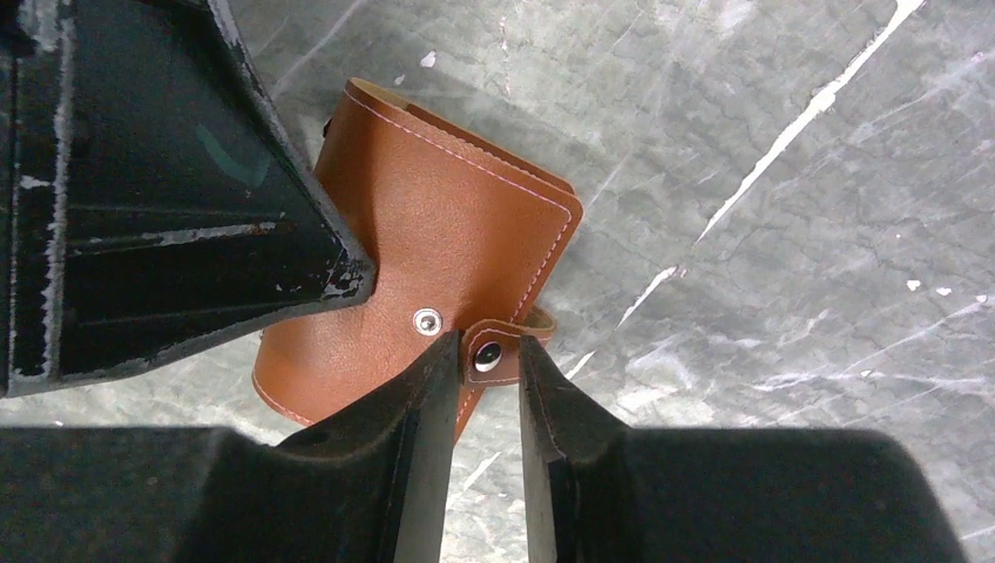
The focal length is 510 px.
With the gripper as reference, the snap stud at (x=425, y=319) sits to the left.
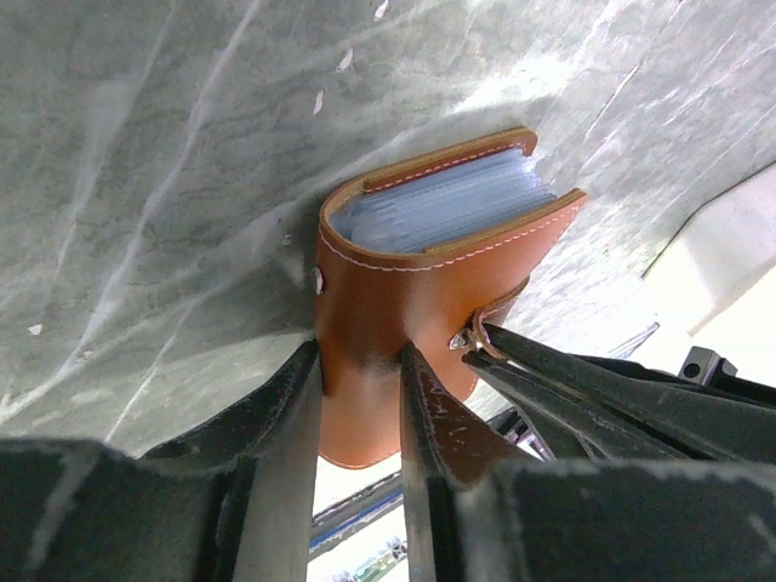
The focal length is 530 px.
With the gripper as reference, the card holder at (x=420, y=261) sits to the right.
